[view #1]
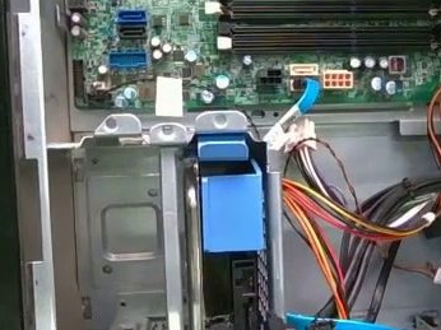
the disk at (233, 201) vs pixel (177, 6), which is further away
pixel (177, 6)
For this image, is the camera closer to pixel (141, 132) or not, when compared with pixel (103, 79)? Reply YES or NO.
YES
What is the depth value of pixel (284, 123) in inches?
about 10.5 inches
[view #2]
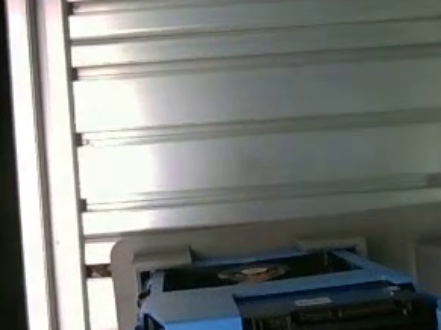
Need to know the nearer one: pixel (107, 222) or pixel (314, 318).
pixel (314, 318)
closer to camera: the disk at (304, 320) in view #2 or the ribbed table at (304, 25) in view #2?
the disk
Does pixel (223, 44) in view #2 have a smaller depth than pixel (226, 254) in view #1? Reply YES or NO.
NO
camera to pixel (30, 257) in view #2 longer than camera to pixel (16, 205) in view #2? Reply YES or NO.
NO
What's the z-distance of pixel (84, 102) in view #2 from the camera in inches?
about 14.0 inches
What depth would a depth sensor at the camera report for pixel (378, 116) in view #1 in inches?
about 13.0 inches
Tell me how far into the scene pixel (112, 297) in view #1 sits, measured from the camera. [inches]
about 12.8 inches
